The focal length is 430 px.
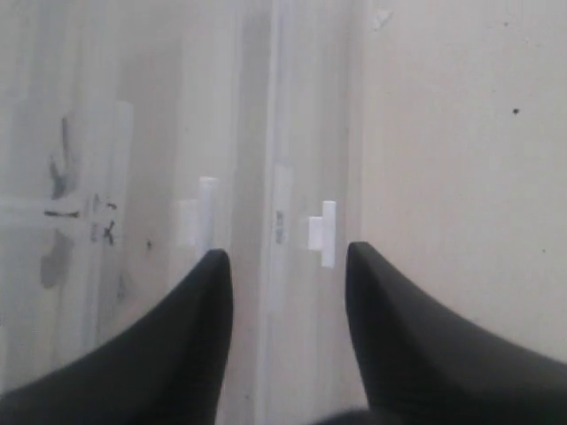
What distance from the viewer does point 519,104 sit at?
0.19 m

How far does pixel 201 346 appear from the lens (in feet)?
0.31

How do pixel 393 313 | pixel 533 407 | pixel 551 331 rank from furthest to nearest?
1. pixel 551 331
2. pixel 393 313
3. pixel 533 407

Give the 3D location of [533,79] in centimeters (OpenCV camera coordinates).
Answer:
(10.8, -4.9, 18.8)

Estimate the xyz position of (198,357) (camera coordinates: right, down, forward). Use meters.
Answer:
(-0.017, 0.034, 0.091)

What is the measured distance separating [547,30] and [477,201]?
0.259ft

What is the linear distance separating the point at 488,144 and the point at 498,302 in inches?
2.65

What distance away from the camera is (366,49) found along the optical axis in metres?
0.24

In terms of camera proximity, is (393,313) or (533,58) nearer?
(393,313)

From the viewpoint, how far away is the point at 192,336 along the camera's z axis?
0.09 meters

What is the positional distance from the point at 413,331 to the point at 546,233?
131mm

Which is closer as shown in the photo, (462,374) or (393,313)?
(462,374)

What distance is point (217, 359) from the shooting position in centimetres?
10.9

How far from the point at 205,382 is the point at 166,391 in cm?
3.1

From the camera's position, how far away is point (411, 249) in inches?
8.03

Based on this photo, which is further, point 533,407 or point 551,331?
point 551,331

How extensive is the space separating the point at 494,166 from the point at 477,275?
0.05 meters

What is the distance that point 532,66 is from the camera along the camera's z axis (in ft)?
0.62

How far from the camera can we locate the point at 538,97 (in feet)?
0.61

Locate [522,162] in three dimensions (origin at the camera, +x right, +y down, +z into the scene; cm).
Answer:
(10.1, -1.3, 18.5)

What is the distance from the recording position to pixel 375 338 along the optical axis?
82 mm

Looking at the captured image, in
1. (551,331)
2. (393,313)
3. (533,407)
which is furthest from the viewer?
(551,331)

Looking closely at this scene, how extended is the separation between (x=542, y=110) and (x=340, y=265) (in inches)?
4.46
